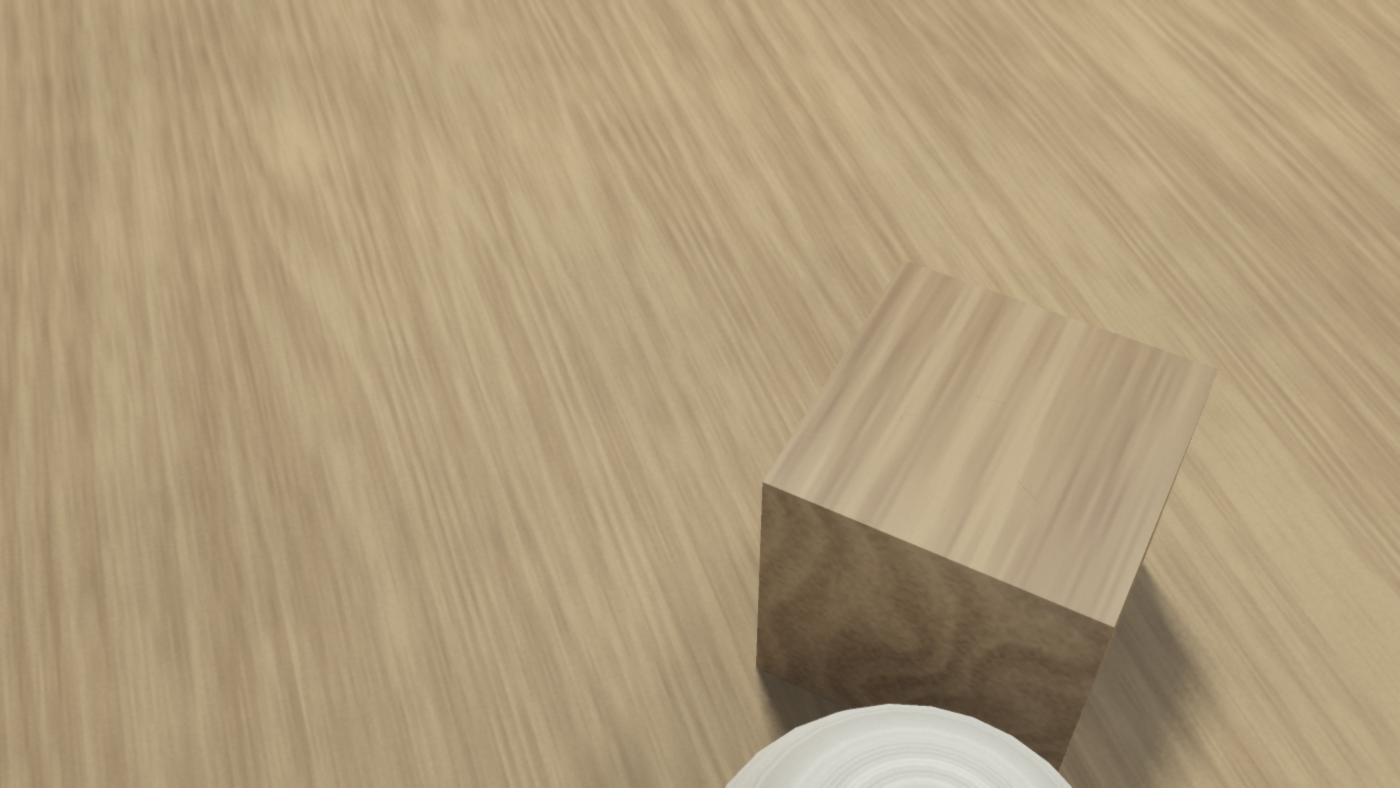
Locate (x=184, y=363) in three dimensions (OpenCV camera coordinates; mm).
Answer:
(-102, -6, 282)

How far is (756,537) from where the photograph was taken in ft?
0.829

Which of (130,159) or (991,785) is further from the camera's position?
(130,159)

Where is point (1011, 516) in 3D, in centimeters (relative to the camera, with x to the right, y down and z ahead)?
(4.2, 1.7, 19.3)

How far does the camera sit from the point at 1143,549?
189 millimetres

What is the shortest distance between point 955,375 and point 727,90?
148 millimetres

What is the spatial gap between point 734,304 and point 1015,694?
0.371 feet

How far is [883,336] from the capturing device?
21.6 cm

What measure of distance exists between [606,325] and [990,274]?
0.263 feet

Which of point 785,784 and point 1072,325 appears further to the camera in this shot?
point 1072,325

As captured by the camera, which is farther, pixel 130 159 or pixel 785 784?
pixel 130 159

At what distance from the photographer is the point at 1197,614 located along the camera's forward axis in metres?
0.241

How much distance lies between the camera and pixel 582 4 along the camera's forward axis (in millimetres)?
361

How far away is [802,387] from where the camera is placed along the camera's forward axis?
10.85 inches

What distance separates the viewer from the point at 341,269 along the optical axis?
0.980 ft

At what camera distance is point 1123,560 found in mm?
188

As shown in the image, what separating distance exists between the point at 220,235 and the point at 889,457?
0.173m
